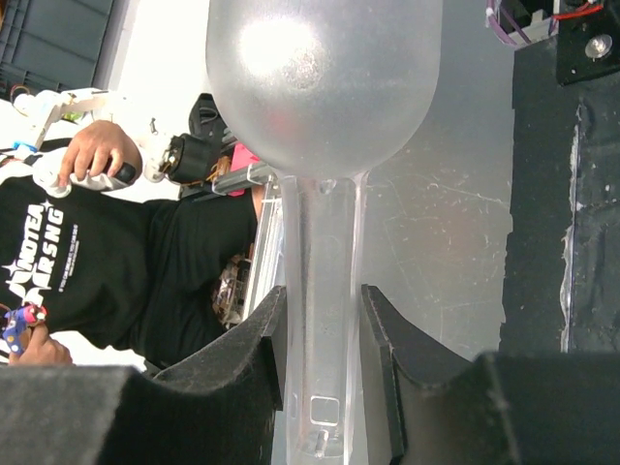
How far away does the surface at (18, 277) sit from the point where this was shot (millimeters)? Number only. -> 839
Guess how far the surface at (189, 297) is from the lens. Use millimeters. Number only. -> 1001
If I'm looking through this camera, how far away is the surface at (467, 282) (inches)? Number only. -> 15.6
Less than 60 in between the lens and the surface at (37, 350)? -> Yes.
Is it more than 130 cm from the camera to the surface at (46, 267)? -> No.
